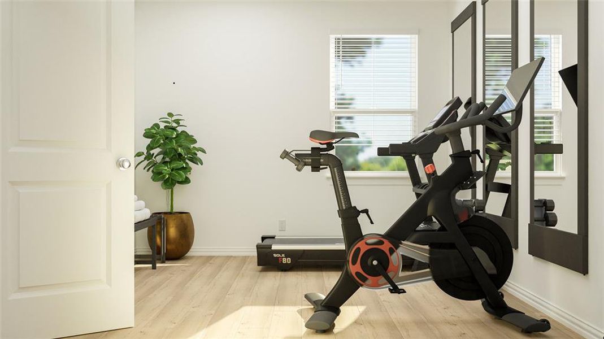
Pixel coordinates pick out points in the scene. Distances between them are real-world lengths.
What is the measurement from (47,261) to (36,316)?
0.27m

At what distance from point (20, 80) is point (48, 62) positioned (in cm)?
16

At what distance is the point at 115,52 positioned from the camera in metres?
2.40

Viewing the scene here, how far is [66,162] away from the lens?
2.25m

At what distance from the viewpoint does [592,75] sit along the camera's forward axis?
2305mm

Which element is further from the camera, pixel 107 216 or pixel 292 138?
pixel 292 138

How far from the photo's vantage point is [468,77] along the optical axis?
13.2 feet

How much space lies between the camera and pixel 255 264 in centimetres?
430

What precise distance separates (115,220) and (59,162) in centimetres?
41

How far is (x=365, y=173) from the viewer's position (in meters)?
4.71

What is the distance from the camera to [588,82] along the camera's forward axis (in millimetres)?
2342

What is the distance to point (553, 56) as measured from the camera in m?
2.62

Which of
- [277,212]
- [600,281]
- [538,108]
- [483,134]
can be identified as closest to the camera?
[600,281]

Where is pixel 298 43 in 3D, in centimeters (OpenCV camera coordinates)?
(-4, -137, 473)

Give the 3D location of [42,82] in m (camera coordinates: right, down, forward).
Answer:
(-1.32, -0.45, 2.22)

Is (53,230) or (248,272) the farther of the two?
(248,272)

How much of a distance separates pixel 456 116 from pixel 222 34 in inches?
116

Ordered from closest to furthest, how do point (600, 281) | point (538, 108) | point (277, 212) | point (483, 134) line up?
point (600, 281) → point (538, 108) → point (483, 134) → point (277, 212)

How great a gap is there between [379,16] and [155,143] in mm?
2729

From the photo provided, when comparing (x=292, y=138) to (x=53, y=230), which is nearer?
(x=53, y=230)

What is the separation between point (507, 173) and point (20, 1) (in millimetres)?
3207

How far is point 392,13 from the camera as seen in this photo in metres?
4.73

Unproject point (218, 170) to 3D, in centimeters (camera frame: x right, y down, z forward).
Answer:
(-91, 2, 474)
